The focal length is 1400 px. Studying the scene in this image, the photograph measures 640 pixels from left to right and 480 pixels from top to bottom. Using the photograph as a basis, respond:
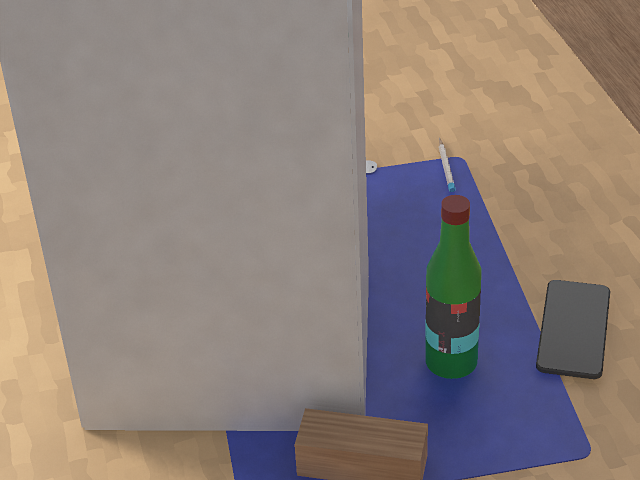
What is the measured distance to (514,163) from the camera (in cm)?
189.8

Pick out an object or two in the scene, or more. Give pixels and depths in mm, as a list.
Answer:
- pencil [446, 166]: 1882 mm
- block [360, 447]: 1455 mm

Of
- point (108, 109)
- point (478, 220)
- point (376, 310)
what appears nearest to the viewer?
point (108, 109)

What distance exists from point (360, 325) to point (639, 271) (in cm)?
45.3

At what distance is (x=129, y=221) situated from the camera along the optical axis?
135.8 cm

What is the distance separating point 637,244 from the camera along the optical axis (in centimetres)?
176.0

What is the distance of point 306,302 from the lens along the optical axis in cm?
141.7

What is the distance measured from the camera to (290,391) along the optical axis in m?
1.502

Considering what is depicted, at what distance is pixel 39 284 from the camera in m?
1.749

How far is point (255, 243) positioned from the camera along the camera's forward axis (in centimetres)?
136.9

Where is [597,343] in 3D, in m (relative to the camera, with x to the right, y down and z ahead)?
(0.319, 0.119, 1.615)

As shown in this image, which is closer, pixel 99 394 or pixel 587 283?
pixel 99 394

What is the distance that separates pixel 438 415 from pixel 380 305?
19.0 cm

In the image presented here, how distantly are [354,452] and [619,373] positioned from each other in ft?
1.123

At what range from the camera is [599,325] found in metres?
1.637

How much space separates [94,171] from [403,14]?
3.250 feet

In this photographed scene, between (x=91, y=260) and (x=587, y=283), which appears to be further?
(x=587, y=283)

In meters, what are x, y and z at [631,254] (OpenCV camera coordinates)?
(0.388, 0.018, 1.746)
